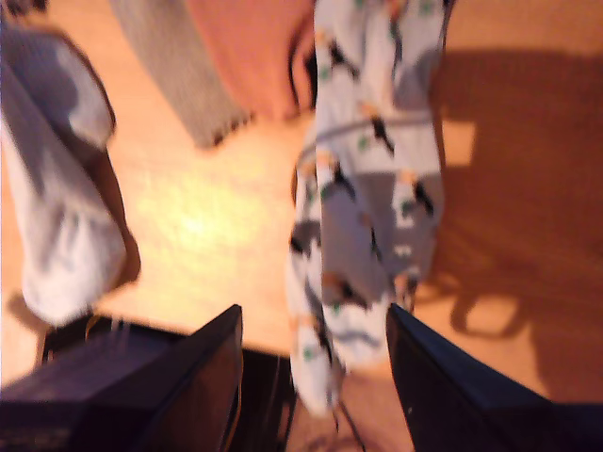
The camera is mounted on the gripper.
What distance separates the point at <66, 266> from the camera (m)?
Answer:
0.241 m
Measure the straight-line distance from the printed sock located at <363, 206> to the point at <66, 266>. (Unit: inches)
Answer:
6.6 in
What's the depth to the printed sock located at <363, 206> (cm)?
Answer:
22.6 cm
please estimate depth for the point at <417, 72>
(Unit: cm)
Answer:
22.8 cm
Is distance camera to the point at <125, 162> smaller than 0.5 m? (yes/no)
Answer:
yes
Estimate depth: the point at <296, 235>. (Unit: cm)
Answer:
25.3 cm
